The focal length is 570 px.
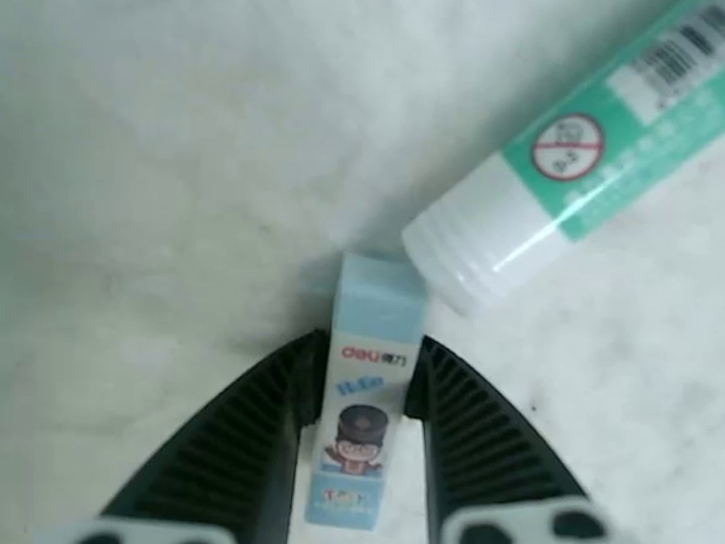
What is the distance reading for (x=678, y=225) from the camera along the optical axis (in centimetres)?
14.0

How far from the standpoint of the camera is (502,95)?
0.124m

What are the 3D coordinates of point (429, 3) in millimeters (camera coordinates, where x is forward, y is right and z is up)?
(115, 13, 54)

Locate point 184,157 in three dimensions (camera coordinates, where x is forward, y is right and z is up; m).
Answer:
(0.128, -0.039, 0.025)

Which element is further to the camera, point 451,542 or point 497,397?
point 497,397

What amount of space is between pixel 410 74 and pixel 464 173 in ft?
0.085

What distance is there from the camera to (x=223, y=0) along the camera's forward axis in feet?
0.371

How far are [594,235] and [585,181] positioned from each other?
34mm

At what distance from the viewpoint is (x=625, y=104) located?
10.9cm

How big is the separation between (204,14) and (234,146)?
0.026 m

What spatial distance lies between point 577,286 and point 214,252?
0.093 metres

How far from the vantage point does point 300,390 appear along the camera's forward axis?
122 millimetres

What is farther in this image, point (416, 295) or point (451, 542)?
point (416, 295)

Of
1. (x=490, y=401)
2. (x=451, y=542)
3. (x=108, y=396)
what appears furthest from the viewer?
(x=108, y=396)

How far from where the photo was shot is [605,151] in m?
0.111

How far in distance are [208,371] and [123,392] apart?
0.024 m

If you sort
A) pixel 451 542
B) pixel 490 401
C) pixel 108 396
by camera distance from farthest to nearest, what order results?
1. pixel 108 396
2. pixel 490 401
3. pixel 451 542

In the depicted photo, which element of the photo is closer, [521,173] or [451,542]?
[451,542]

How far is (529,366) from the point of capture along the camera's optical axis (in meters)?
0.161

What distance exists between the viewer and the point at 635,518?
0.185m

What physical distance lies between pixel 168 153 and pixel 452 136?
2.45 inches

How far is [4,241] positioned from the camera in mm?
136

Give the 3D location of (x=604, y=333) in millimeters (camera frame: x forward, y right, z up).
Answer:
(155, 67, -17)
